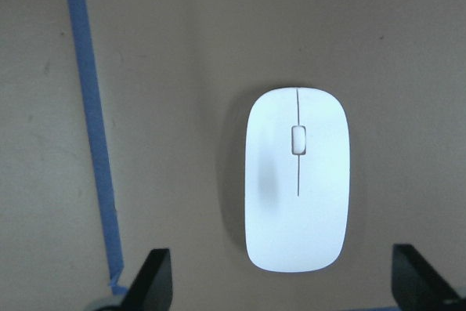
Straight-line range from the fingertips to the mouse at <296, 193>: 5 cm.
